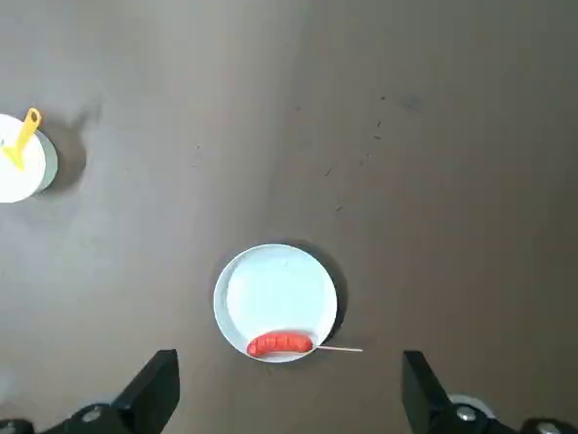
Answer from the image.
If the camera image were accidentally flipped horizontally twice, which side of the gripper would the sausage be on, left or right? Left.
Which way should the gripper move sideways to bump into the sausage, right or left, from the camera's view? Left.
